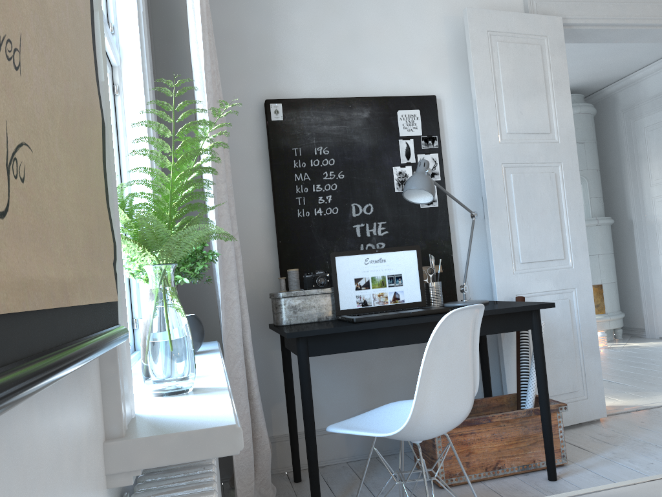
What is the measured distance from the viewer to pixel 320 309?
2648mm

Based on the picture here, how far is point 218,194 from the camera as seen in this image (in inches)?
84.4

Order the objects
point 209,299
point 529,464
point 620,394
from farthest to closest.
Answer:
point 620,394 > point 209,299 > point 529,464

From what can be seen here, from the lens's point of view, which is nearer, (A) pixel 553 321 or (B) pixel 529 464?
(B) pixel 529 464

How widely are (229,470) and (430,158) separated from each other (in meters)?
1.93

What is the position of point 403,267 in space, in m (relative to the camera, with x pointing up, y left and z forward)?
(-0.04, -0.34, 2.73)

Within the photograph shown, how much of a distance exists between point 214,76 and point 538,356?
177 centimetres

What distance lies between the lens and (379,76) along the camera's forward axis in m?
3.17

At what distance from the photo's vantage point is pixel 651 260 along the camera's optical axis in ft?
19.9

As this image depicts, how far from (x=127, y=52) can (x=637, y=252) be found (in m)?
5.89

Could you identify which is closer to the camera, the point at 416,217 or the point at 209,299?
the point at 209,299

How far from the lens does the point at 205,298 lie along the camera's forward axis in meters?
2.90

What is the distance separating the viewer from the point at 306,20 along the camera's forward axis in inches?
122

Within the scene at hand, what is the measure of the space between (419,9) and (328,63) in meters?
0.63

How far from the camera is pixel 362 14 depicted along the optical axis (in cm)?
317

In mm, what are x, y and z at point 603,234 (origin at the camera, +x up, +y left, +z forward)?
(263, -2933, 6169)

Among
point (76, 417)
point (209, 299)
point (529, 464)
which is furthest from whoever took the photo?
point (209, 299)

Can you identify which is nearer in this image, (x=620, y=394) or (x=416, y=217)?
(x=416, y=217)

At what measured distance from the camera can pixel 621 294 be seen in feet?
21.7

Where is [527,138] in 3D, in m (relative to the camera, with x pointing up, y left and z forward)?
(0.68, -1.10, 3.21)

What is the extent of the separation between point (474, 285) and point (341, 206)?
89 cm

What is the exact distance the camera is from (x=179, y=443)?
0.80 meters

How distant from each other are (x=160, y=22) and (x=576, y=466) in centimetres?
294
